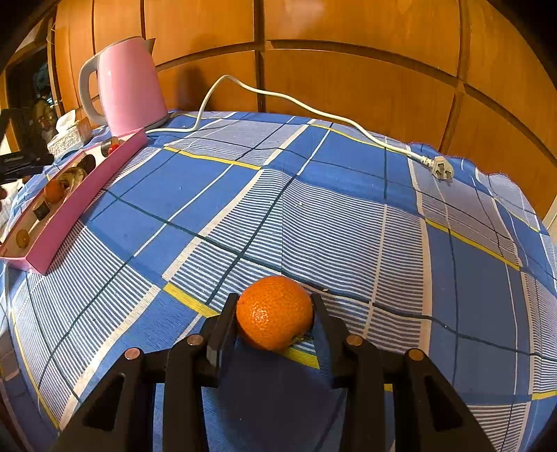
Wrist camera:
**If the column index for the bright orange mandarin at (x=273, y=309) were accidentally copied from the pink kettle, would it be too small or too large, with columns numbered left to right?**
too small

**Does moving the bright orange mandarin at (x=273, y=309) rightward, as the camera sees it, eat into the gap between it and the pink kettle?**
no

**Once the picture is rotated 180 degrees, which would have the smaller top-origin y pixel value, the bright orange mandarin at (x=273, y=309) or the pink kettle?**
the bright orange mandarin

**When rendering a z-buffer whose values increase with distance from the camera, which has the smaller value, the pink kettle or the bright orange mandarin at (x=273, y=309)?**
the bright orange mandarin

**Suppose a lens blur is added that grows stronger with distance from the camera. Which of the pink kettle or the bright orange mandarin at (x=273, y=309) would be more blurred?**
the pink kettle

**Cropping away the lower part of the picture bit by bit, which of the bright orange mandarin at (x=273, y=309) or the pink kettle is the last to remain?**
the pink kettle

